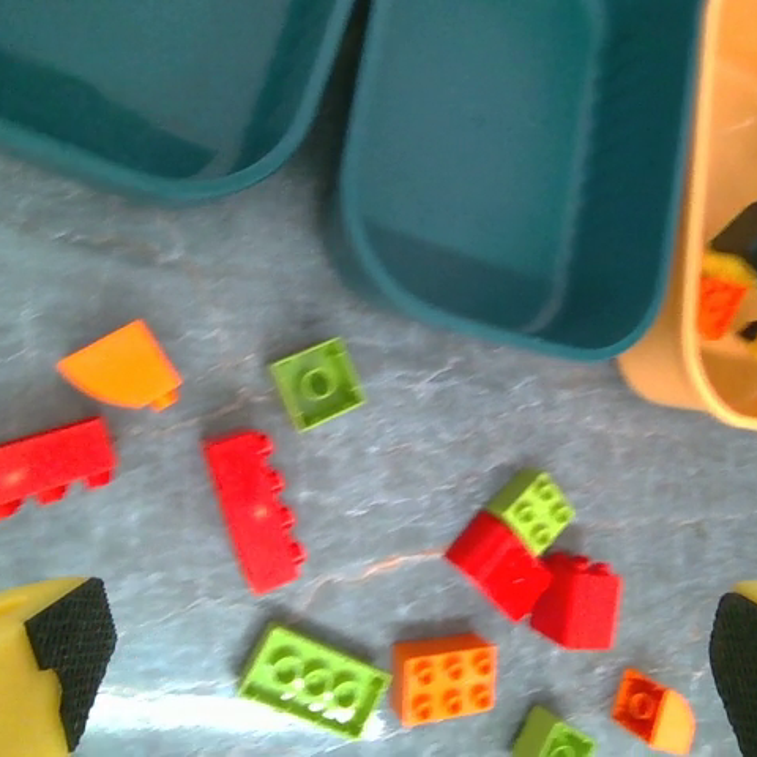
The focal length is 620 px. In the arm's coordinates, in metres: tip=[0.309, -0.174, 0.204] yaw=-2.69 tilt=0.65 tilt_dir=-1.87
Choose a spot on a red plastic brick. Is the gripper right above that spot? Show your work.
Red plastic brick: at (259, 521)
Where the gripper would land: (222, 475)
Error right in the image ≈ 0.014 m
Error up in the image ≈ -0.019 m
Image right, in the arm's axes = (cos(yaw), sin(yaw)) = (cos(-2.69), sin(-2.69)) = (-0.900, -0.436)
Image up, in the arm's axes = (-sin(yaw), cos(yaw)) = (0.436, -0.900)
Move = error right · image right + error up · image up = 0.014 · (-0.900, -0.436) + (-0.019) · (0.436, -0.900) = (-0.021, 0.011) m
Goal = tip + move = (0.309, -0.174) + (-0.021, 0.011) = (0.288, -0.163) m
Distance to move = √((-0.021)² + 0.011²) = 0.024 m
Lined up (within 0.02 m)? 0.024 ≥ 0.02, so no
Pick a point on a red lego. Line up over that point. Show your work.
Red lego: at (486, 552)
Where the gripper would land: (222, 475)
Error right in the image ≈ 0.129 m
Error up in the image ≈ -0.049 m
Image right, in the arm's axes = (cos(yaw), sin(yaw)) = (cos(-2.69), sin(-2.69)) = (-0.900, -0.436)
Image up, in the arm's axes = (-sin(yaw), cos(yaw)) = (0.436, -0.900)
Move = error right · image right + error up · image up = 0.129 · (-0.900, -0.436) + (-0.049) · (0.436, -0.900) = (-0.137, -0.012) m
Goal = tip + move = (0.309, -0.174) + (-0.137, -0.012) = (0.172, -0.186) m
Distance to move = √((-0.137)² + (-0.012)²) = 0.138 m
Already lined up (within 0.02 m)? 0.138 ≥ 0.02, so no
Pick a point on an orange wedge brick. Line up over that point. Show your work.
Orange wedge brick: at (122, 369)
Where the gripper would land: (222, 475)
Error right in the image ≈ -0.035 m
Error up in the image ≈ 0.042 m
Image right, in the arm's axes = (cos(yaw), sin(yaw)) = (cos(-2.69), sin(-2.69)) = (-0.900, -0.436)
Image up, in the arm's axes = (-sin(yaw), cos(yaw)) = (0.436, -0.900)
Move = error right · image right + error up · image up = -0.035 · (-0.900, -0.436) + 0.042 · (0.436, -0.900) = (0.050, -0.023) m
Goal = tip + move = (0.309, -0.174) + (0.050, -0.023) = (0.359, -0.197) m
Distance to move = √(0.050² + (-0.023)²) = 0.055 m
Already lined up (within 0.02 m)? 0.055 ≥ 0.02, so no
